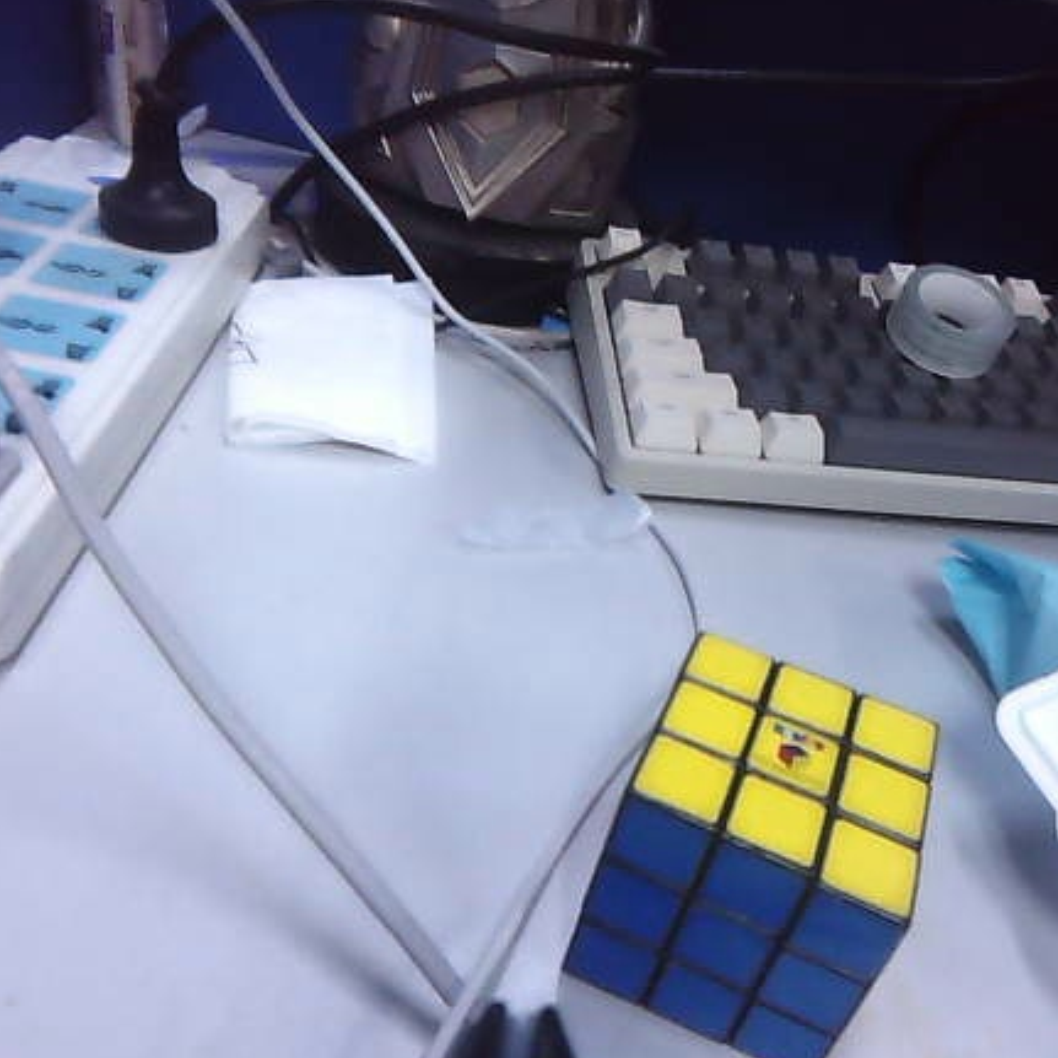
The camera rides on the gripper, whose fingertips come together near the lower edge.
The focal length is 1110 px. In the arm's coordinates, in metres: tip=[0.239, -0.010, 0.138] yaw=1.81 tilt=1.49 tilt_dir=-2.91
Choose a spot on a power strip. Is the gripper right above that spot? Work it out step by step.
Power strip: pixel (57, 335)
Spot straight below the gripper: below the image
Offset right in the image ≈ -0.152 m
Offset up in the image ≈ 0.253 m
Image right, in the arm's axes = (cos(yaw), sin(yaw)) = (cos(1.81), sin(1.81)) = (-0.237, 0.972)
Image up, in the arm's axes = (-sin(yaw), cos(yaw)) = (-0.972, -0.237)
Move = offset right * image right + offset up * image up = -0.152 * (-0.237, 0.972) + 0.253 * (-0.972, -0.237) = (-0.210, -0.208) m
Target = tip + move = (0.239, -0.010) + (-0.210, -0.208) = (0.029, -0.218) m
Distance to move = sqrt((-0.210)^2 + (-0.208)^2) = 0.296 m
Lined up (within 0.02 m)? 0.296 >= 0.02, so no
